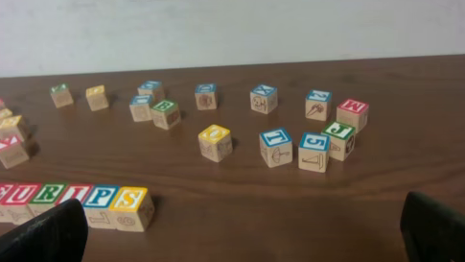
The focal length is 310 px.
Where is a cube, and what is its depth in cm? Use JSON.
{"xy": [313, 146], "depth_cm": 33.9}
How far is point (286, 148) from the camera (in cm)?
35.2
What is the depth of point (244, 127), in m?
0.440
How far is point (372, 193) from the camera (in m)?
0.313
